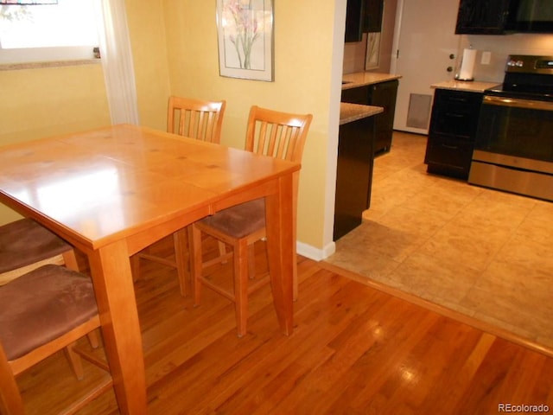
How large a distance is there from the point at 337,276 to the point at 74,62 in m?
2.22

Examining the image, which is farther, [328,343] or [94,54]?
[94,54]

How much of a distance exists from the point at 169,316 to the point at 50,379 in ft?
2.00

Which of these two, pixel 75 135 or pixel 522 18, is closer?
pixel 75 135

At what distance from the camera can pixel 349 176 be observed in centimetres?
296

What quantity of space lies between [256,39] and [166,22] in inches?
37.7

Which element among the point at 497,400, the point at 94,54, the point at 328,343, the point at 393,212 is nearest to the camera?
the point at 497,400

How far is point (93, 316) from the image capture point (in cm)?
148

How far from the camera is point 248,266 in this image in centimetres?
258

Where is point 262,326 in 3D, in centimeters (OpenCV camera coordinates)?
(-7, 62, 218)

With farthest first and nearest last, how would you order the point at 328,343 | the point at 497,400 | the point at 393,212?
the point at 393,212
the point at 328,343
the point at 497,400

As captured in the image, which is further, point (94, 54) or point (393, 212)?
point (393, 212)

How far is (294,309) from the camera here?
231 cm

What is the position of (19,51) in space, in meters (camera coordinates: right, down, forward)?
(-1.57, -0.95, 2.57)

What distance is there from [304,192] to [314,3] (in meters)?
1.11

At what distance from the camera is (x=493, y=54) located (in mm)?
4402

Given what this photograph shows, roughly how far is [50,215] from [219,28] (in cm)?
196

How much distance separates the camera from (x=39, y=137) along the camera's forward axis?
8.98 feet

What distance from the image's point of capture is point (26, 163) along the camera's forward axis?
184cm

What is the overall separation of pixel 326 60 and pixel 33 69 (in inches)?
71.6

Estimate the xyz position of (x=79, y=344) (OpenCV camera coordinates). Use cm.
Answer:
(-97, 67, 208)

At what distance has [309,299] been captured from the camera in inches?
94.3

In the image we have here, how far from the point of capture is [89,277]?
5.24 feet
